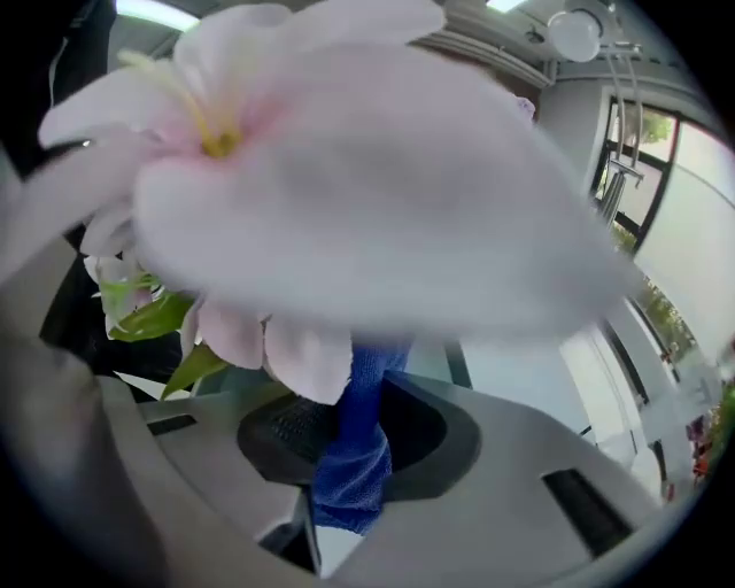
- From where the camera sits, does pixel (360, 419) lie nearer than pixel (471, 397)?
A. Yes
B. No
- B. No
- Need depth of pixel (351, 442) from the camera.
A. 0.083 m
B. 0.058 m
- A. 0.083 m
- How far from the camera would you say pixel (441, 385) is?
A. 0.077 m
B. 0.023 m
C. 0.042 m
- A. 0.077 m
